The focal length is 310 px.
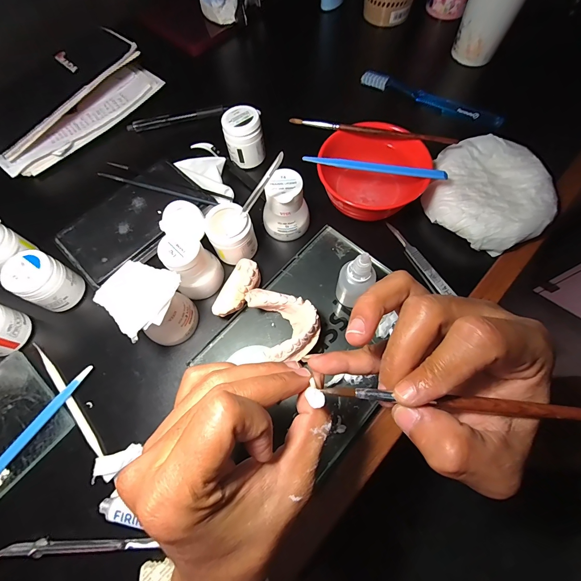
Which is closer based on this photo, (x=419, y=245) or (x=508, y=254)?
(x=508, y=254)

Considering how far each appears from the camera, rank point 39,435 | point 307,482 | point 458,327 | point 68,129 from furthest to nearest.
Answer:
1. point 68,129
2. point 39,435
3. point 307,482
4. point 458,327

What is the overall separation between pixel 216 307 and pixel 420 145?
0.849 feet

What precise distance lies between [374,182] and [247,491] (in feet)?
1.019

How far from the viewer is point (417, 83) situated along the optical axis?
53.0 cm

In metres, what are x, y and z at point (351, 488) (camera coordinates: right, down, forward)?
(0.048, 0.157, 0.245)

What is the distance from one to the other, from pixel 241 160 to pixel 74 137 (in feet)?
0.718

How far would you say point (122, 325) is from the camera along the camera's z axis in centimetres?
23.5

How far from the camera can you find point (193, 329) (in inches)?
11.69

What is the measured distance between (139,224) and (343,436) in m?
0.290

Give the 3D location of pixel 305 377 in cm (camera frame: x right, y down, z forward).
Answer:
(0.8, 5.0, 17.6)

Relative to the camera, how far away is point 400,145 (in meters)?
0.318

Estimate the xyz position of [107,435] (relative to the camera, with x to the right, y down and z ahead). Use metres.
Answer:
(-0.161, 0.127, 0.271)

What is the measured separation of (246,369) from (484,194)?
0.292 metres

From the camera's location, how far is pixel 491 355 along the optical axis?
12.7cm

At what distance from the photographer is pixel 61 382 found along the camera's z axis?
28.7 cm

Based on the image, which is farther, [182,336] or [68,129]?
[68,129]

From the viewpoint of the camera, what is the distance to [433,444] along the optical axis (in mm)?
133

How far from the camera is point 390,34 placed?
1.610 feet

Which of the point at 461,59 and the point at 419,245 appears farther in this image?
the point at 461,59

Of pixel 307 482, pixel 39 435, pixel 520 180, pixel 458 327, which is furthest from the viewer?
pixel 520 180

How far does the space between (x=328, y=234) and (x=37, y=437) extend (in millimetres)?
327

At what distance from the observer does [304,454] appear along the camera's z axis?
16.1 centimetres
